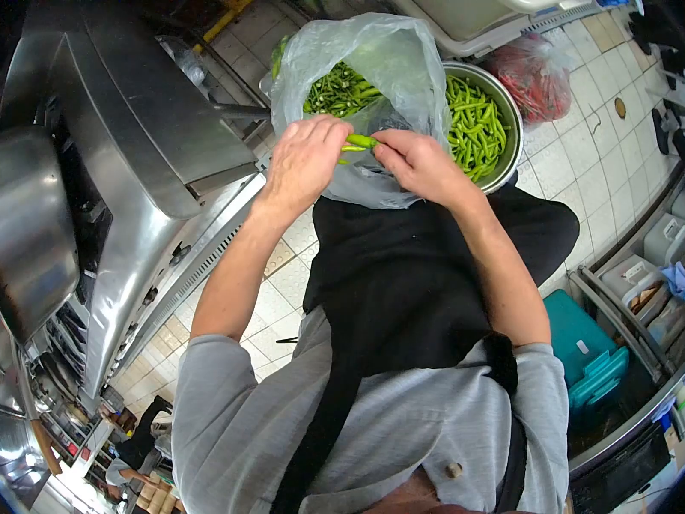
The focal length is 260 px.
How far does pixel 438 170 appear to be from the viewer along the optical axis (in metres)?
0.286

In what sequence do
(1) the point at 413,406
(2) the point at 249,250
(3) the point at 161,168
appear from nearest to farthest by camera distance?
(1) the point at 413,406 → (3) the point at 161,168 → (2) the point at 249,250

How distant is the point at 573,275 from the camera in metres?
0.985

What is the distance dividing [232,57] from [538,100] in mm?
1187

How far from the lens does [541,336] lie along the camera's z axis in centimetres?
25.5

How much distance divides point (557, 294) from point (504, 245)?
1265 millimetres

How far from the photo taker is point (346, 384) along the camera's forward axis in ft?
0.655

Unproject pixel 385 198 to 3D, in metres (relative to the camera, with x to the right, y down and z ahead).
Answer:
(0.061, -0.082, 0.365)

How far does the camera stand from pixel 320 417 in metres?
0.176

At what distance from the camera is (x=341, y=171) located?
1.303 ft

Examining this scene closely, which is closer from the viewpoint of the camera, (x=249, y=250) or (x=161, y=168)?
(x=161, y=168)

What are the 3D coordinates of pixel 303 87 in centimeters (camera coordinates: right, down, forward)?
(-5.9, -25.1, 33.0)

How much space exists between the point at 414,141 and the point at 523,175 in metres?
0.887

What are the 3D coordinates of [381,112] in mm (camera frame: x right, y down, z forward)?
(68, -251, 405)

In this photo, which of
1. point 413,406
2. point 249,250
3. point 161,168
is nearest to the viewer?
point 413,406

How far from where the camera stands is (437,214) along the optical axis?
0.392 m

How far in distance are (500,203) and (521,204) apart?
0.090 meters

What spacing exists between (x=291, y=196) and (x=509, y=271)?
0.284 m

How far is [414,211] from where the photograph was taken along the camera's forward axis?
40.0 centimetres

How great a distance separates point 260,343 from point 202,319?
4.303ft

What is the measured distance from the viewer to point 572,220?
419mm

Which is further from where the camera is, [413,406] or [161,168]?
[161,168]
